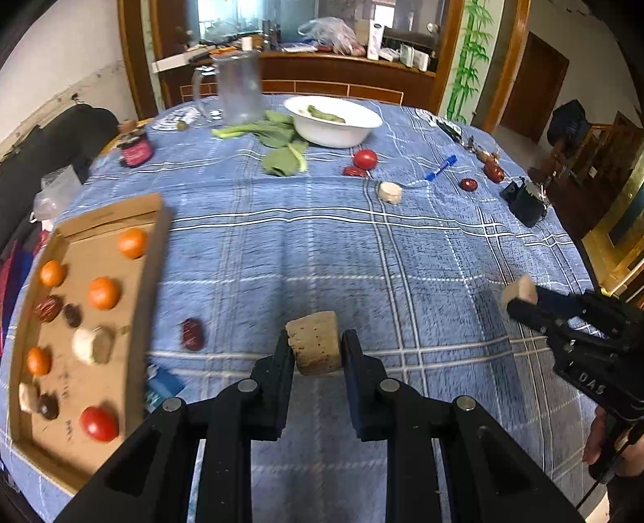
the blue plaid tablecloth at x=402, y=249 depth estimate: 0.249 m
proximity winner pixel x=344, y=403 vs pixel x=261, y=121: Pixel x=344, y=403
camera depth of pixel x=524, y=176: 0.385 m
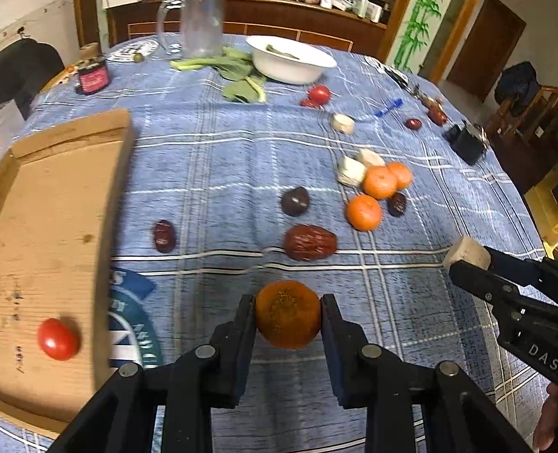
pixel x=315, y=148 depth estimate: 0.292 m
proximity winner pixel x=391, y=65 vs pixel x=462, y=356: Pixel x=462, y=356
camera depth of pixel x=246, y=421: 0.131 m
